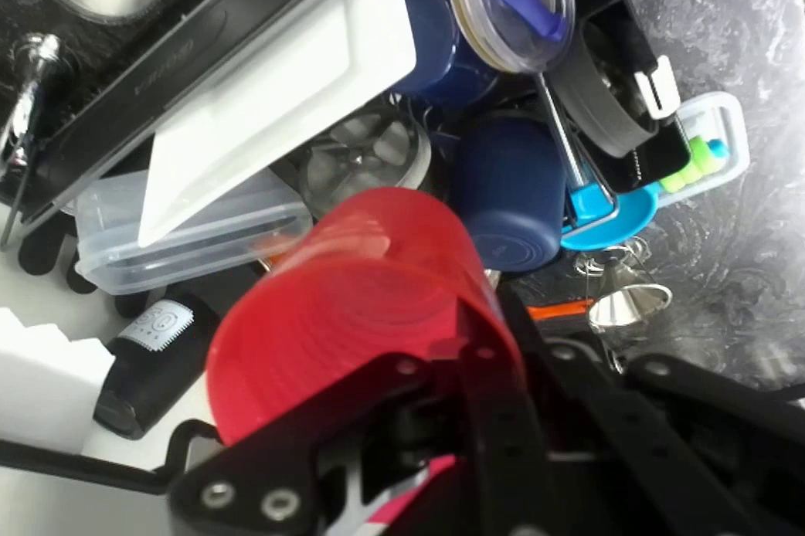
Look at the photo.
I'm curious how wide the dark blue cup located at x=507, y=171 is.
8.7 centimetres
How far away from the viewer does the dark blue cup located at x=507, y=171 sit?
42.3 centimetres
